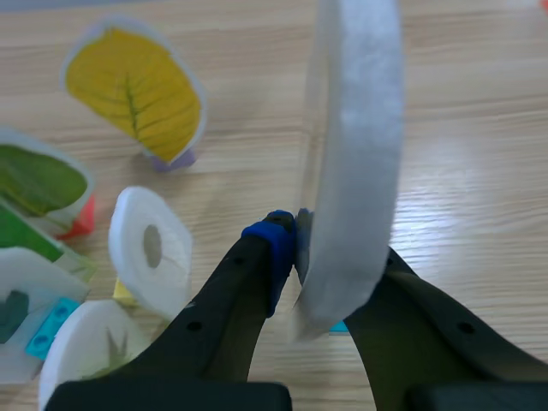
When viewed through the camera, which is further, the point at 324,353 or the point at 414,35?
the point at 414,35

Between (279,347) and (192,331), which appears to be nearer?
(192,331)

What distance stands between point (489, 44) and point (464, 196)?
18.0 centimetres

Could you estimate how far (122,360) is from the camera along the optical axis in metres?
0.161

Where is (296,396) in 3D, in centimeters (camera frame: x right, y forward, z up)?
(1.0, 17.6, -9.7)

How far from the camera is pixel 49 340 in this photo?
17.3cm

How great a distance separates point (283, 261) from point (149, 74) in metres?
0.134

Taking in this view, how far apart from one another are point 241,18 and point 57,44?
0.653ft

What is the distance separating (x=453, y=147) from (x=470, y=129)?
0.025 metres

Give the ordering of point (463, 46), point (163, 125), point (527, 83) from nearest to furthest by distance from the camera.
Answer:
point (163, 125) < point (527, 83) < point (463, 46)

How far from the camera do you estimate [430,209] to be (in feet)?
0.746

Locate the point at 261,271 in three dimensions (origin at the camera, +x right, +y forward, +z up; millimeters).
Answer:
(-5, 102, -18)

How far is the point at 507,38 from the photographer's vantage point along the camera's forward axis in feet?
1.027

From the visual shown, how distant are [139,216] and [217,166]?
110 millimetres

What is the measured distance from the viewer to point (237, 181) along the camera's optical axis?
0.817ft

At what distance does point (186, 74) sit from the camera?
0.190 m

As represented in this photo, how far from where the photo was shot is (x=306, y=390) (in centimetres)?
17.7

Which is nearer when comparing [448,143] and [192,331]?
[192,331]

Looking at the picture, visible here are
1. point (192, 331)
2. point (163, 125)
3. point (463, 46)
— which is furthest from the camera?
point (463, 46)

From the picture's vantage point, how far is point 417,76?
29.4 centimetres

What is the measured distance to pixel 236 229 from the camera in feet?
0.751

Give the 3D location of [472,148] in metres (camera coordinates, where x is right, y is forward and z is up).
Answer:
(0.147, 0.251, 0.049)

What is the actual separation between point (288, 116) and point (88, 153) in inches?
6.56
